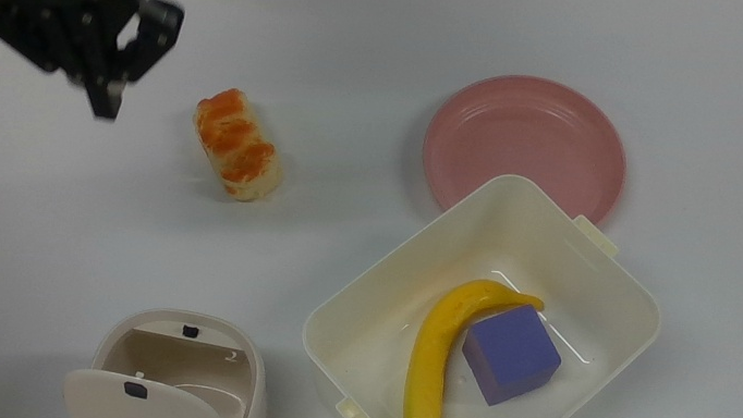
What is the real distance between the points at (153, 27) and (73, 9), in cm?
4.7
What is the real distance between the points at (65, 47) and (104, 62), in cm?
2.6
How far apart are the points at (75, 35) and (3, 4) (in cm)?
4.6
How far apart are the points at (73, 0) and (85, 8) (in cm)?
3.2
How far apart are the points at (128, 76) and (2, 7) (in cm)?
8.4
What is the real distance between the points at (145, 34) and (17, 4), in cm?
7.6
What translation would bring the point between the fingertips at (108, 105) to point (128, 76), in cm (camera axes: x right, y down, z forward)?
2.5, -0.9, -5.1
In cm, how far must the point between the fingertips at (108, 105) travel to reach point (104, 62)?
6.0
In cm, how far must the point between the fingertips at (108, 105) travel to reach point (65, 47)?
7.6
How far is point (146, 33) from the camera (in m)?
0.589
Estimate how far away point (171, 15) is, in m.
0.589
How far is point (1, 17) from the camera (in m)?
0.595
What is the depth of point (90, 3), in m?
0.572
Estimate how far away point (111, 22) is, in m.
0.582
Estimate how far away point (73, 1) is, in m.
0.540
